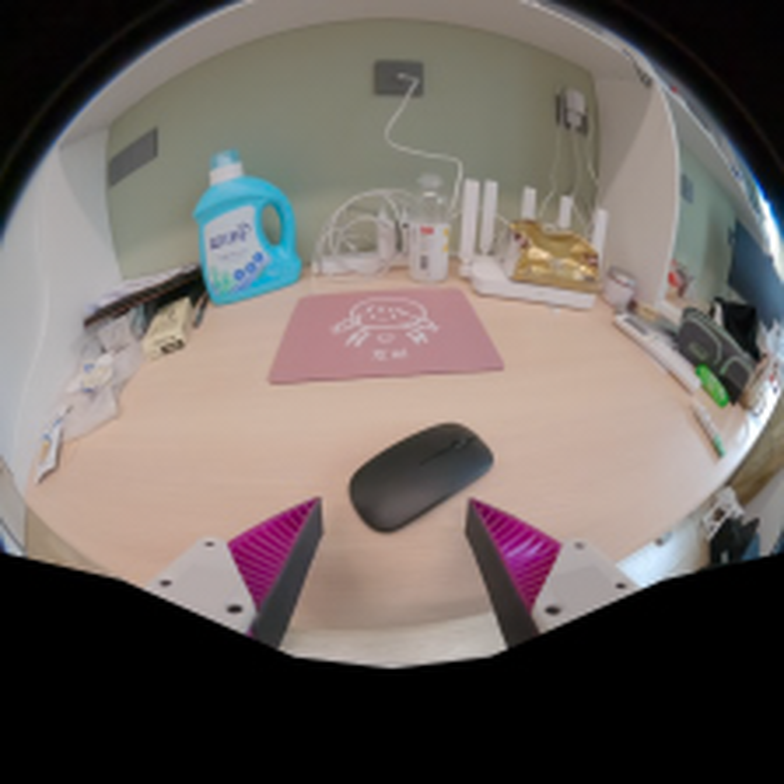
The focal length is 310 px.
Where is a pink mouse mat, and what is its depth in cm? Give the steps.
Location: (386, 334)
Opposite edges: (282, 339), (482, 327)
Size in pixels = √((482 - 282)² + (339 - 327)²) = 200 px
Real size ≈ 25.8 cm
Distance from the camera = focal length · real size / size in pixels = 310 · 25.8 / 200 = 40.0 cm
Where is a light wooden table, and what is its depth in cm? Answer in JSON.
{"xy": [211, 439], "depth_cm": 25.5}
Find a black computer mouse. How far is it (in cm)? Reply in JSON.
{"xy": [421, 474], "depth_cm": 20.7}
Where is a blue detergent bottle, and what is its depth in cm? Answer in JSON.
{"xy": [243, 232], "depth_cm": 40.3}
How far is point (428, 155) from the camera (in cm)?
44.1
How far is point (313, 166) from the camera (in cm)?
43.9
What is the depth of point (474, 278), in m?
0.447
